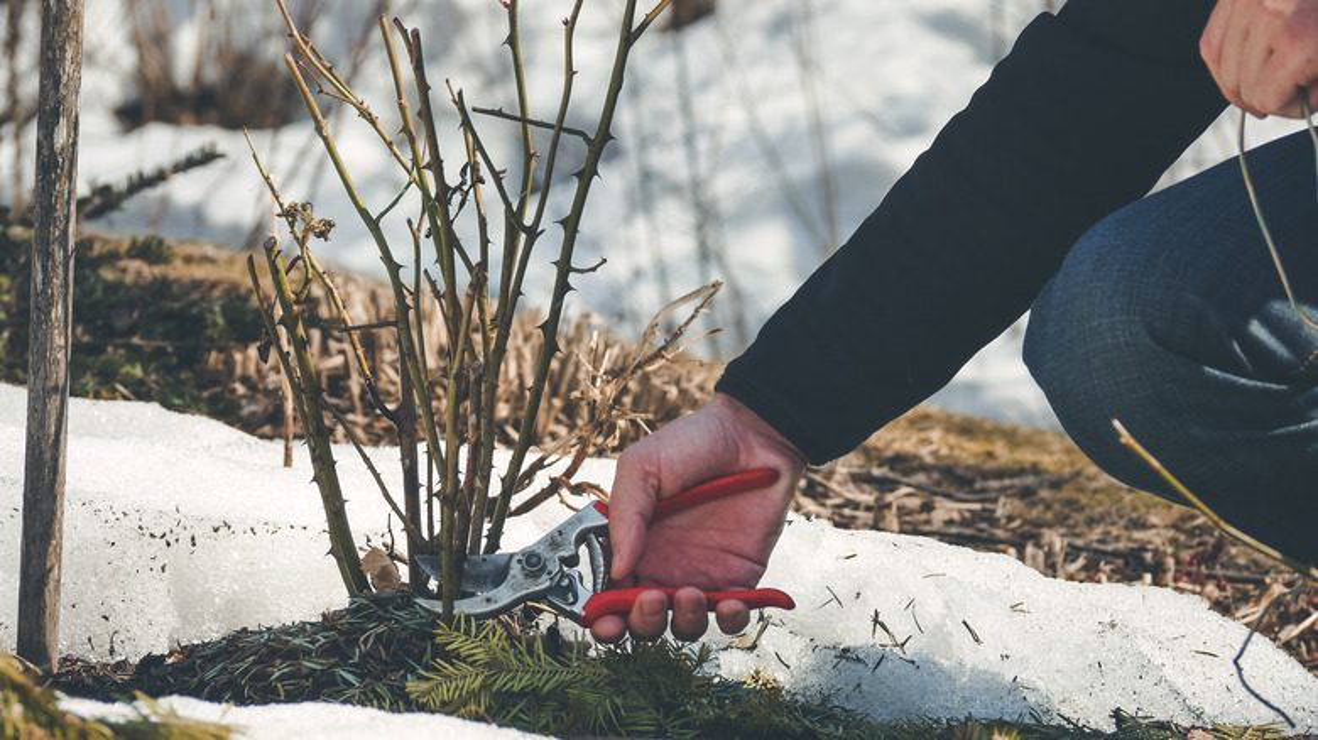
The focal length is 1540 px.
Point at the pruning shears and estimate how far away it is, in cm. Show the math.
Position in the image: (568, 580)
Edges: (416, 600), (774, 478)
Size in the image = sqrt((774 - 416)^2 + (600 - 478)^2) = 378 px
Physical size: about 21.0 cm
Distance from the camera = focal length * physical size / size in the image = 1540 * 21.0 / 378 = 85.6 cm
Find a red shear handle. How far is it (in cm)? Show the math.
Position in the image: (710, 600)
Edges: (582, 605), (789, 597)
Size in the image = sqrt((789 - 582)^2 + (605 - 597)^2) = 207 px
Physical size: about 11.2 cm
Distance from the camera = focal length * physical size / size in the image = 1540 * 11.2 / 207 = 83.3 cm
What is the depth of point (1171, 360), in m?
0.939
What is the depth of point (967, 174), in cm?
92.3
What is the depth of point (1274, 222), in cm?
91.4
